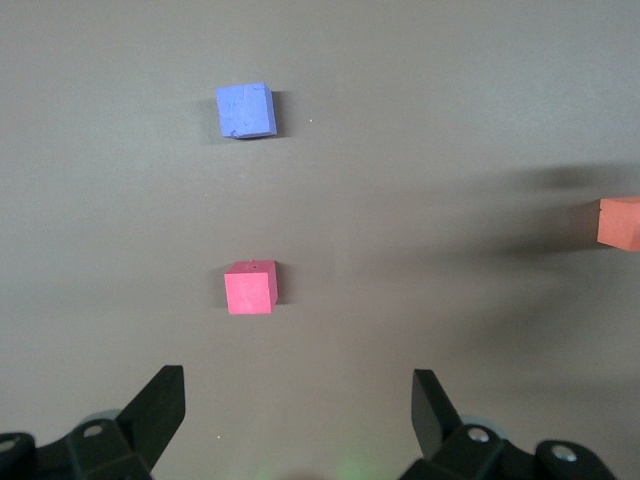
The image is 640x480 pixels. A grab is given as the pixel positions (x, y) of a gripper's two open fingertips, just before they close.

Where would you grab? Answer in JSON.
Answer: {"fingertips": [[222, 286], [283, 283]]}

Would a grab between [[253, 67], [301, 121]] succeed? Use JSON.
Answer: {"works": false, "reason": "slips"}

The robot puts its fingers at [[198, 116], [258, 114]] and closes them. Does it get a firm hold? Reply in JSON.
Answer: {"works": false, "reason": "finger_hits_object"}

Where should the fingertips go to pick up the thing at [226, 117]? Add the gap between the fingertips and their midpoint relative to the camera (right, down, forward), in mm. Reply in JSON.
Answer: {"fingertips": [[228, 139], [271, 85]], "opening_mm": 90, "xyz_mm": [-96, -172, 504]}

